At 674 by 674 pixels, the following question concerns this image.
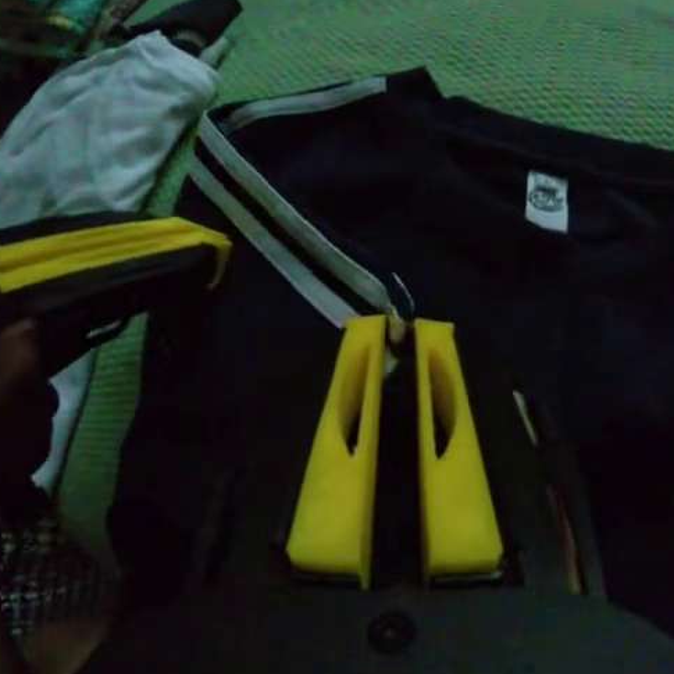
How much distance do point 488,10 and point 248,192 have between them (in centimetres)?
23.2

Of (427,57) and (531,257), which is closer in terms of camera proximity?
(531,257)

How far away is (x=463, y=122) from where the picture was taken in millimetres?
198

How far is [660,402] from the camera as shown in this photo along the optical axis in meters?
0.141

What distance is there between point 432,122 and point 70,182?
0.272 m

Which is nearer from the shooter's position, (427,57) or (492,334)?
(492,334)

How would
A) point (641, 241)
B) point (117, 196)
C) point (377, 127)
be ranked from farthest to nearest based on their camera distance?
point (117, 196)
point (377, 127)
point (641, 241)

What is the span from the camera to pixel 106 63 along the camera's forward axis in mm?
271

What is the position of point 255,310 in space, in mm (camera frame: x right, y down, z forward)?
(-47, -15, 219)

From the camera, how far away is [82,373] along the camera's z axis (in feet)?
0.906

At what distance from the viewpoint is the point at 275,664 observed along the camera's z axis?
0.042 meters

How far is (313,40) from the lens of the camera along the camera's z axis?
0.261 meters

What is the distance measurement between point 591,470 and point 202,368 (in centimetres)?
21.8

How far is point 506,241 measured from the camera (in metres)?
0.183

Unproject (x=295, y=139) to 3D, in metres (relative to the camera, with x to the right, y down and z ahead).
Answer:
(-0.029, -0.120, 0.222)

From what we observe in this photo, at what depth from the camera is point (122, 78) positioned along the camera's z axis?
0.254 m

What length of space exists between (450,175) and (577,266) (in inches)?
3.29

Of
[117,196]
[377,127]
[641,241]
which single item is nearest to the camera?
[641,241]

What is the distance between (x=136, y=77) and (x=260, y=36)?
11.2 cm

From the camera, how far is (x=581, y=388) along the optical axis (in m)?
0.158

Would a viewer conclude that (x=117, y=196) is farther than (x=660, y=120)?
Yes

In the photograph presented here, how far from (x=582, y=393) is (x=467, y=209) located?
0.111 metres

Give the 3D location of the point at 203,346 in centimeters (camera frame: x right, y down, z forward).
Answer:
(-8.0, 0.6, 22.8)
